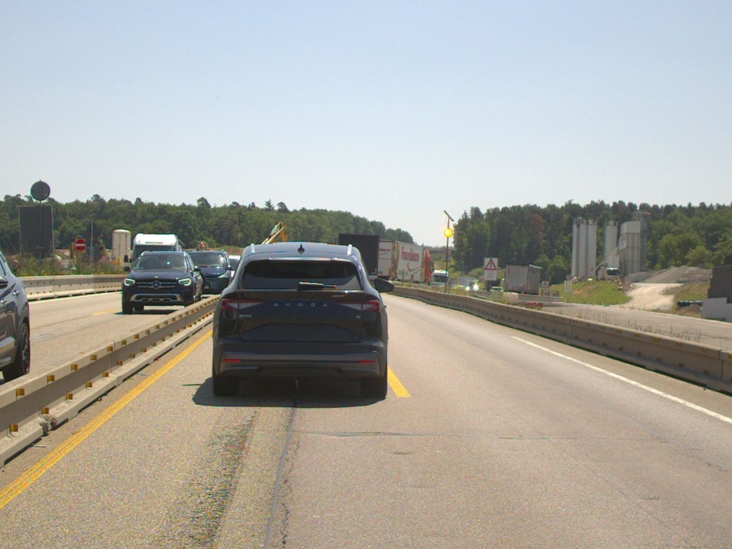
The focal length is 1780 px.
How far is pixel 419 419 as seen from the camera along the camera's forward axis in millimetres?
16457

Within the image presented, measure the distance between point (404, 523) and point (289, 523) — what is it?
664 millimetres

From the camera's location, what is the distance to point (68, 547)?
29.8ft

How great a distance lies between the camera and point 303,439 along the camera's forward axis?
1433 cm

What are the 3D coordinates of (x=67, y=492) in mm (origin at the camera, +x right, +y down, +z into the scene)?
(-1873, 1361, 11156)

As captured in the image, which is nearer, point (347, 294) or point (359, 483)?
point (359, 483)

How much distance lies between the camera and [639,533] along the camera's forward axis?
32.8 ft

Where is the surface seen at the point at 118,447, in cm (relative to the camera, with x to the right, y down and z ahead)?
(-190, 132, 1369)

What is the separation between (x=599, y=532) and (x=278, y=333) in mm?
7559

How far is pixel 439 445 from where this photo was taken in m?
14.2

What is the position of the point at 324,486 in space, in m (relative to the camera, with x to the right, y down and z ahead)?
(-0.27, 1.38, 11.66)

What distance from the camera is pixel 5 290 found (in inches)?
741

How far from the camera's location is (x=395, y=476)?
12.1 metres

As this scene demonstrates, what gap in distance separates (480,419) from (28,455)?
500 centimetres

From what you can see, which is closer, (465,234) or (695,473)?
(695,473)

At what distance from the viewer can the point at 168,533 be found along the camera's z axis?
9.56 m

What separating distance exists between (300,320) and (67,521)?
283 inches

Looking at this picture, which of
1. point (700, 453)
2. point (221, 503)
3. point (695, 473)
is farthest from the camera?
point (700, 453)

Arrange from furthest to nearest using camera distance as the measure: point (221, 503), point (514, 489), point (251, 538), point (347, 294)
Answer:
1. point (347, 294)
2. point (514, 489)
3. point (221, 503)
4. point (251, 538)

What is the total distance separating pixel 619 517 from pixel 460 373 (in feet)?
39.4

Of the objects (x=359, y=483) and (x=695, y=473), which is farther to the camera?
(x=695, y=473)

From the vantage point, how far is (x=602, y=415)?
17.2 meters

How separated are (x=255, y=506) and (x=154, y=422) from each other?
5201 mm
